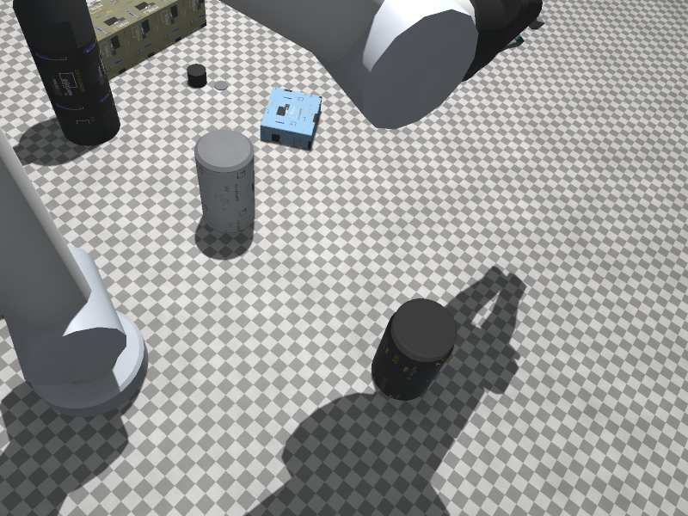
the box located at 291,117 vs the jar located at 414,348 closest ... The jar.
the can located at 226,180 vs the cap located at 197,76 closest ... The can.
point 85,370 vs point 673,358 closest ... Point 85,370.
